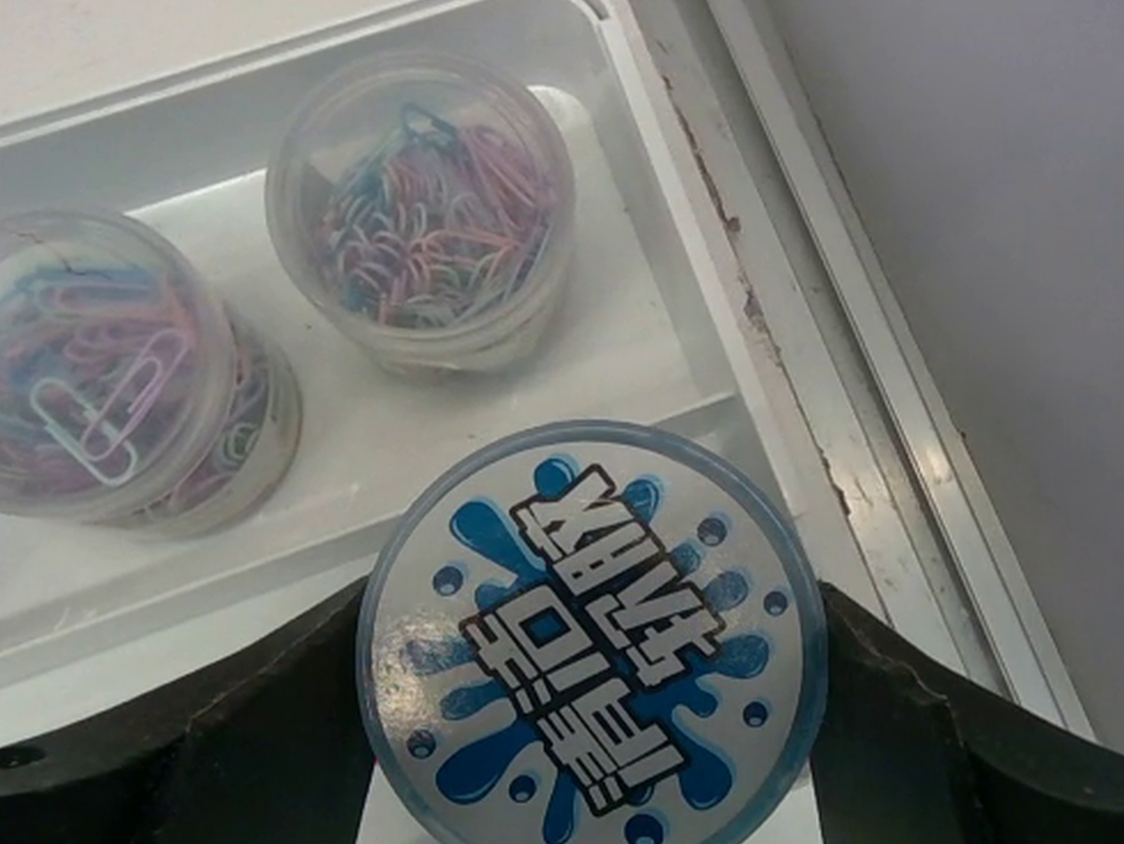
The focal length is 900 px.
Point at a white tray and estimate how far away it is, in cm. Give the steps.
Pixel: (168, 152)
Endpoints: (223, 60), (340, 562)
Span in the image = √((340 − 223)² + (562 − 60)²) = 515 px
Actual span ≈ 11.3 cm
Distance = focal length × actual span / span in the image = 900 × 11.3 / 515 = 19.7 cm
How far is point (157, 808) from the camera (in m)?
0.07
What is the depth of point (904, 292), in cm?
27.1
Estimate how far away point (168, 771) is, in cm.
7.7
